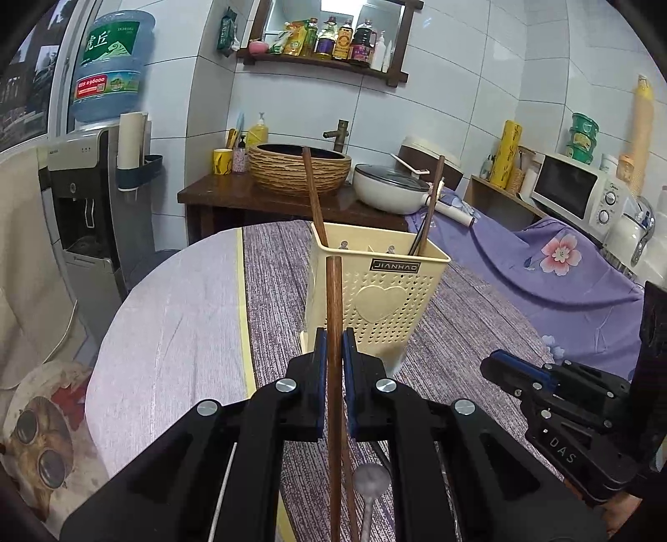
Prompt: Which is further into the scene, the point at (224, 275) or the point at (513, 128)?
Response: point at (513, 128)

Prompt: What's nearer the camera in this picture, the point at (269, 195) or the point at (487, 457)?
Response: point at (487, 457)

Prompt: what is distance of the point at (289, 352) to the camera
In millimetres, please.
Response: 308

